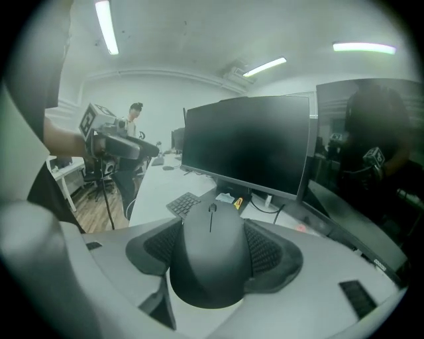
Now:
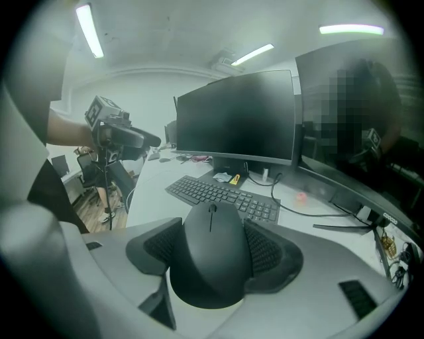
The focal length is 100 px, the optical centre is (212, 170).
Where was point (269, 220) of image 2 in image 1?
hidden
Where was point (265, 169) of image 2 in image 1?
[269, 196]
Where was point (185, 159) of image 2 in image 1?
[189, 170]
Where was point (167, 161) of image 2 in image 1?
[170, 169]
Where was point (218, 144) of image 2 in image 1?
[223, 166]
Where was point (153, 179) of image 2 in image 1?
[154, 191]
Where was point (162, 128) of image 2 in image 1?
[169, 133]
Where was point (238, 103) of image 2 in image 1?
[248, 127]
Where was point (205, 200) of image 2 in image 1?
hidden
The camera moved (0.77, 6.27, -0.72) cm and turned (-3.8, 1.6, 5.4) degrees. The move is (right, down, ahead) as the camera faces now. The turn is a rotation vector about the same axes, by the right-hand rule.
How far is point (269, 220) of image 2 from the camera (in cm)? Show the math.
In image 1: hidden, so can't triangulate
Depth by eye ≈ 21.4 cm
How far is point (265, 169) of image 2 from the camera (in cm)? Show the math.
In image 1: (269, 196)
Lens distortion: too large to triangulate
Depth by eye ≈ 41.4 cm
